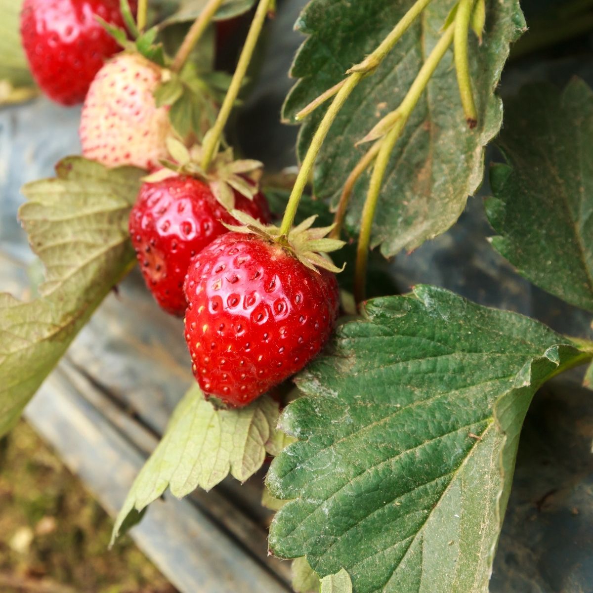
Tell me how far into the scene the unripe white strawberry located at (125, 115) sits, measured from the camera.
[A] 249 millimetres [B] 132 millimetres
A
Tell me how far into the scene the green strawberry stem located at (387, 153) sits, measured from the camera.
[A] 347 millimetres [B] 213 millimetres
B
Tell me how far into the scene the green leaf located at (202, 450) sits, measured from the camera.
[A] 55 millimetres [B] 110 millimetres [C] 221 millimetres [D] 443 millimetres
C
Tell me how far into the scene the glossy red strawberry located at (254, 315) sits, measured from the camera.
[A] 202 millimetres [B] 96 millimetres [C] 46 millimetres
A
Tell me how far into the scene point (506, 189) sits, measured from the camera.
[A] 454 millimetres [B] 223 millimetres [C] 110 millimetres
B
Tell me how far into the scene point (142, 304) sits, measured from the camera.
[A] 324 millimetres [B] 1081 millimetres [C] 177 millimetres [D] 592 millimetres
A
